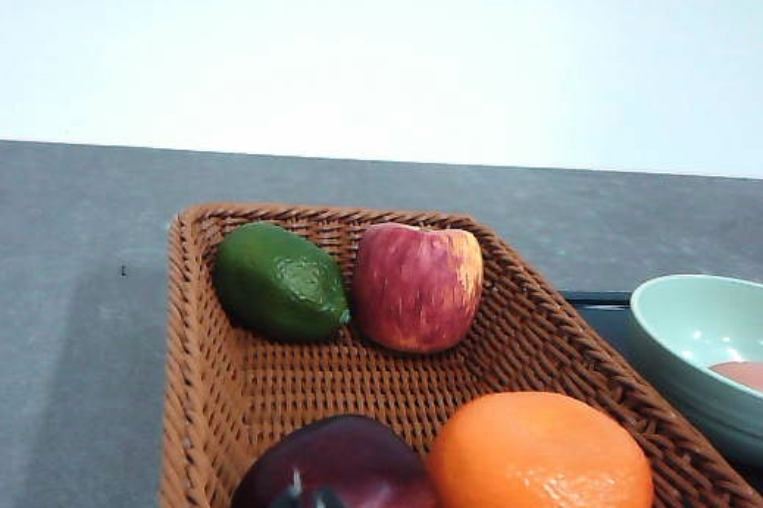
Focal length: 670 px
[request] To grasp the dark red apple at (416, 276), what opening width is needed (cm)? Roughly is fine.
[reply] about 7 cm
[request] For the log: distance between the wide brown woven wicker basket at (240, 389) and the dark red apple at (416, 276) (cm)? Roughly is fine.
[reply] about 11 cm
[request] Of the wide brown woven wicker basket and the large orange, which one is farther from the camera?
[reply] the wide brown woven wicker basket
